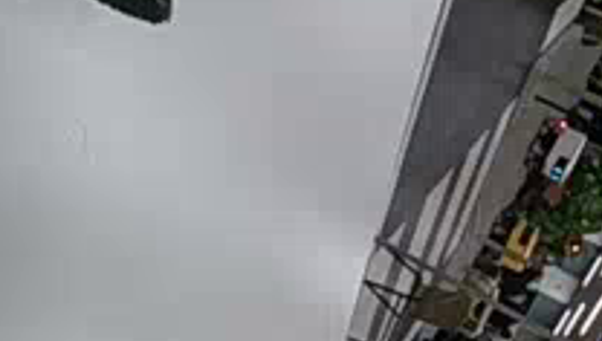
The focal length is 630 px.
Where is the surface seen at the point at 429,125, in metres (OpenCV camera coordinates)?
(0.839, -0.292, 4.010)

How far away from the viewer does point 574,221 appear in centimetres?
918.9

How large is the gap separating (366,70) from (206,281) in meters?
0.189

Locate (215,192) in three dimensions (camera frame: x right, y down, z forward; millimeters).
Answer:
(-45, 12, 364)

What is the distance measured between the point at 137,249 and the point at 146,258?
1.2cm

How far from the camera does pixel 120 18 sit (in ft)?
0.807

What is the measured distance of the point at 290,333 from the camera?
612mm

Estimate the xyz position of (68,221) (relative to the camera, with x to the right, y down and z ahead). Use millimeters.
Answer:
(-92, 21, 276)

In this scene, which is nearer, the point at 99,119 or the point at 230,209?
the point at 99,119

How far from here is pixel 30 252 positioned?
0.871ft

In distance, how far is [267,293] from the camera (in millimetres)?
507

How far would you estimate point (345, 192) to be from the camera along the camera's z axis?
557 mm

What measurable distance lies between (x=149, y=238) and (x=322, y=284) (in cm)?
32.0

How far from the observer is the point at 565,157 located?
8545mm

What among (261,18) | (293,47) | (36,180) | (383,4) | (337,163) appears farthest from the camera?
(337,163)

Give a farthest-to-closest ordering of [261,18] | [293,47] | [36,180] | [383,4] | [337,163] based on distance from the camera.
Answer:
1. [337,163]
2. [383,4]
3. [293,47]
4. [261,18]
5. [36,180]

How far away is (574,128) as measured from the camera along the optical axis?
848.2 cm

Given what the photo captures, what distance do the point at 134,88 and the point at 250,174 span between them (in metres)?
0.130

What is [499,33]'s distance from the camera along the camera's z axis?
4394 millimetres

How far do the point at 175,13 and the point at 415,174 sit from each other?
4.030 m

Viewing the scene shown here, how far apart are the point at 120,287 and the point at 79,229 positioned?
57 millimetres

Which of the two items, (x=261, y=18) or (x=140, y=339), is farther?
(x=140, y=339)

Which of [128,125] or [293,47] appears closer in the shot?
[128,125]
